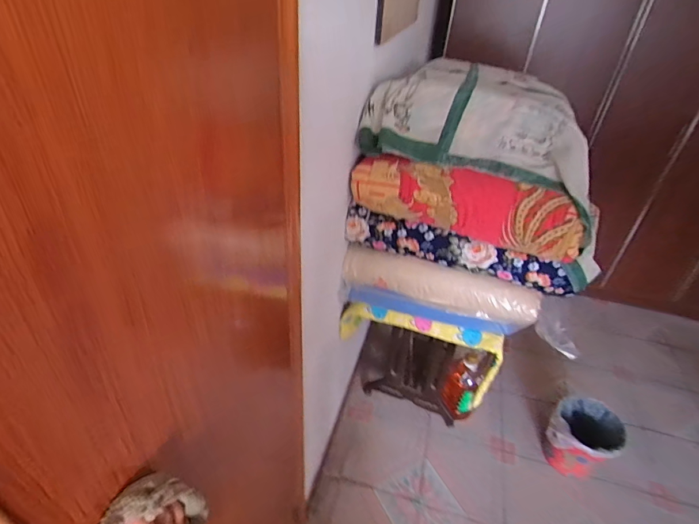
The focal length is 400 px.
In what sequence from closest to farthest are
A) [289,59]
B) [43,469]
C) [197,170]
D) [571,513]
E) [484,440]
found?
[43,469], [197,170], [289,59], [571,513], [484,440]

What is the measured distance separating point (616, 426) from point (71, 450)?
170.3 cm

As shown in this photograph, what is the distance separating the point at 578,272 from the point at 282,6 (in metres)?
0.81

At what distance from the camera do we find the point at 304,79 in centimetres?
95.4

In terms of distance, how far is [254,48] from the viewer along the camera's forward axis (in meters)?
0.42

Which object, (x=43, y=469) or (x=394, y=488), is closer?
(x=43, y=469)

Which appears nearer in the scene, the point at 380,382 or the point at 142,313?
the point at 142,313

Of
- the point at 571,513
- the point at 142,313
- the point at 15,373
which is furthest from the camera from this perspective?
the point at 571,513

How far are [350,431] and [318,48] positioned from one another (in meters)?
1.39

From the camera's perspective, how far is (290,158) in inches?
22.67

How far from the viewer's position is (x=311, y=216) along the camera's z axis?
1106 mm

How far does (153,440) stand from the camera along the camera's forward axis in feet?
1.25

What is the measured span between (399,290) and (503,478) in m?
1.00

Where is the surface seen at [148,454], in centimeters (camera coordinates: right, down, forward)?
(-18.8, 18.0, 37.9)

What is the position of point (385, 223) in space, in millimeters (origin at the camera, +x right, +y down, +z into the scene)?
(91, -98, 1024)

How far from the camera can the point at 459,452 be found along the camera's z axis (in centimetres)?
164.3

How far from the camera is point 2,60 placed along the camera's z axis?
7.44 inches

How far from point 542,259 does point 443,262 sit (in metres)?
0.22

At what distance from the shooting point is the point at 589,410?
153.2 cm

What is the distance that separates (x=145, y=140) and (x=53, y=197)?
3.30 inches

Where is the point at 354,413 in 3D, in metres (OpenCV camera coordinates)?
(0.021, 0.644, 1.717)

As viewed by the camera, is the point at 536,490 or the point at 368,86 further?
the point at 536,490

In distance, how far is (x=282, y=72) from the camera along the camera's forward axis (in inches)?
19.72
